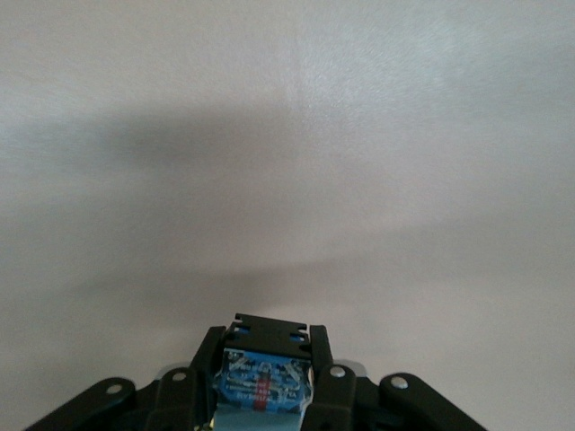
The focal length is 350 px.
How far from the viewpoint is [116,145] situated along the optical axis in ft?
0.615

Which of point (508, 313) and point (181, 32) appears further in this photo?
point (508, 313)

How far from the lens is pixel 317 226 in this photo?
20.4 cm

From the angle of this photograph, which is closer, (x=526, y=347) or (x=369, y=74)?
(x=369, y=74)

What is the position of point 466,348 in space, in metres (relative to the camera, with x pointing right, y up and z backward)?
(0.120, -0.089, -0.233)

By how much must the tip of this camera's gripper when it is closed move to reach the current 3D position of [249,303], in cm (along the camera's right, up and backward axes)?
(-1.4, 0.5, -5.4)

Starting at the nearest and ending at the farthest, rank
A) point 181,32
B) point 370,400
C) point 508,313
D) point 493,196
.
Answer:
point 370,400, point 181,32, point 493,196, point 508,313

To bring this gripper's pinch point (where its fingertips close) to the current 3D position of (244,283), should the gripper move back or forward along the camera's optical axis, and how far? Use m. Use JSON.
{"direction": "forward", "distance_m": 0.049}

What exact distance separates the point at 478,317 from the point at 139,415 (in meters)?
0.208

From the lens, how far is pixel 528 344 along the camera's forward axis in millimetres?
234

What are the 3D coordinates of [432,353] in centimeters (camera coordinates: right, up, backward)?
(9.6, -9.2, -23.3)

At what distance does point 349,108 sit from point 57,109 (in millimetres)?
155

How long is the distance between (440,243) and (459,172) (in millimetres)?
44

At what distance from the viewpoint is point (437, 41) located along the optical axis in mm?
176

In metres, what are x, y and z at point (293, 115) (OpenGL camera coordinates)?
(0.002, 0.054, -0.185)

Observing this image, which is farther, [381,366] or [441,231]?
[381,366]

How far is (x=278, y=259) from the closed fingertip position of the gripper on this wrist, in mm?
57

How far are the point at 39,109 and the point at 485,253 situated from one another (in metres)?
0.266

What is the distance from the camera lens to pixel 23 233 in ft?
0.659

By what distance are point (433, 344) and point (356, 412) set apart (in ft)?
0.499

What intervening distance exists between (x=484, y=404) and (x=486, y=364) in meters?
0.036

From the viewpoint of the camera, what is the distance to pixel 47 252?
205 mm

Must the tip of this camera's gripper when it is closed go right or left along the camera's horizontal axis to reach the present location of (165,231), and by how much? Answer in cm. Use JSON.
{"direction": "left", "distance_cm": 6.1}

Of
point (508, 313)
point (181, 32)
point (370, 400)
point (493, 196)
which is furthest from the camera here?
point (508, 313)

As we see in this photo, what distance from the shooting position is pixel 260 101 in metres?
0.183

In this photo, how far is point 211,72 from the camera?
0.178 metres

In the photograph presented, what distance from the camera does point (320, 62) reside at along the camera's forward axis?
0.178 m
